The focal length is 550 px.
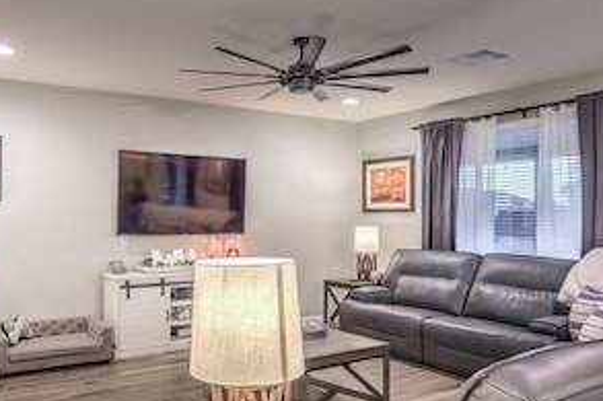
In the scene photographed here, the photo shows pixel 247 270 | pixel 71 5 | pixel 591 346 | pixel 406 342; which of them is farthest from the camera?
pixel 406 342

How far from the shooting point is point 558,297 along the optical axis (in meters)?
4.54

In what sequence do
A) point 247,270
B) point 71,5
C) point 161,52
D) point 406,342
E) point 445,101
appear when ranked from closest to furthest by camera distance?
point 247,270
point 71,5
point 161,52
point 406,342
point 445,101

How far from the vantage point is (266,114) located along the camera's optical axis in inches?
252

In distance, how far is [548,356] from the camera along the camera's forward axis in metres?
1.47

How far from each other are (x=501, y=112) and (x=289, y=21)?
2908mm

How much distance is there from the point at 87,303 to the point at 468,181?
158 inches

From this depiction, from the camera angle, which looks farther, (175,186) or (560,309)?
(175,186)

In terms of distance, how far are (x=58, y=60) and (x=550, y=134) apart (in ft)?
13.9

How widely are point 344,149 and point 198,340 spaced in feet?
19.6

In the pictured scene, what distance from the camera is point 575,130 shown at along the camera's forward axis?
16.6 ft

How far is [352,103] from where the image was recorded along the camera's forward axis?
5982 mm

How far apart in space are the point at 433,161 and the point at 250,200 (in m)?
2.03

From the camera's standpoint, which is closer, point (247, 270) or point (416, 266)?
point (247, 270)

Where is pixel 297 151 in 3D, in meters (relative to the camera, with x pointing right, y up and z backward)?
(-0.09, 0.58, -6.69)

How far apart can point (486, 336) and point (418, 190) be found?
2.41 meters

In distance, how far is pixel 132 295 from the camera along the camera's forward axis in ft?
16.1

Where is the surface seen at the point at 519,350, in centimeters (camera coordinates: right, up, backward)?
(153, -109, -410)

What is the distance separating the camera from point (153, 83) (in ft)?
16.1

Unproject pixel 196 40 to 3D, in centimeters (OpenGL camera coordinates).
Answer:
(-74, 110, -378)

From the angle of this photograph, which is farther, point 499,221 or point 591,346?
point 499,221

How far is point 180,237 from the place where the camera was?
18.7 ft

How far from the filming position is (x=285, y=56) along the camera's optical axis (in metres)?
4.17
